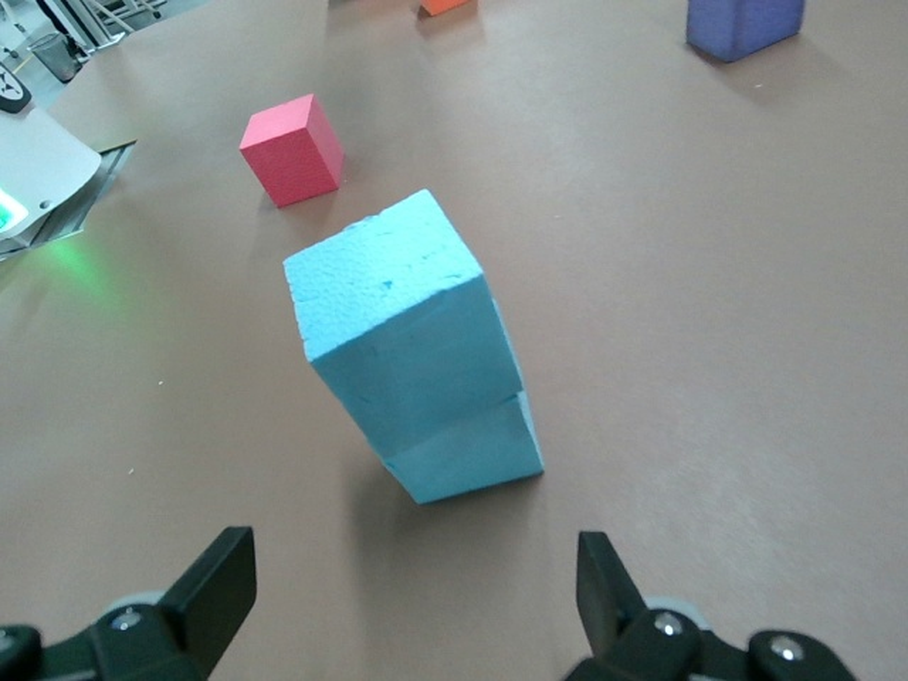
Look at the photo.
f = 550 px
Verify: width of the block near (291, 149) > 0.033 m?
yes

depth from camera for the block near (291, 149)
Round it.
0.44 m

